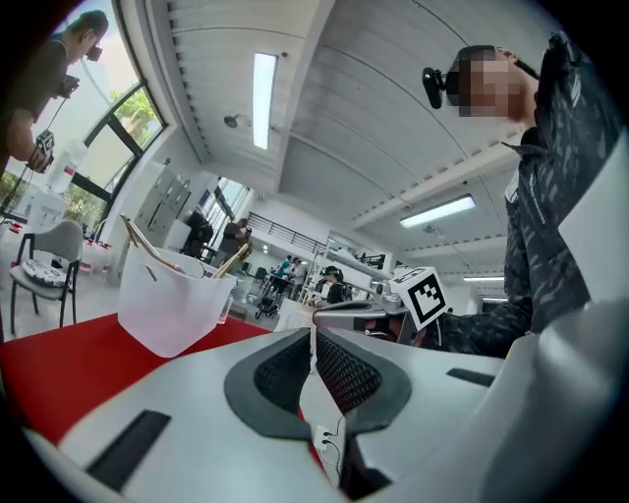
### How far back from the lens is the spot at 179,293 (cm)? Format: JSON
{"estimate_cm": 28.8}

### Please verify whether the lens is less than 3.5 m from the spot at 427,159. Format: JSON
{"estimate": true}

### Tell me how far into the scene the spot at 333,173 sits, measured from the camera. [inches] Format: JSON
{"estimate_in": 91.6}

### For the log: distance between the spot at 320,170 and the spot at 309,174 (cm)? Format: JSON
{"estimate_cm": 28.1}

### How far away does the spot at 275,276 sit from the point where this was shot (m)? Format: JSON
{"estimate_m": 4.179}

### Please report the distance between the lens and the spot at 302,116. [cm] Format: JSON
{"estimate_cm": 148.3}

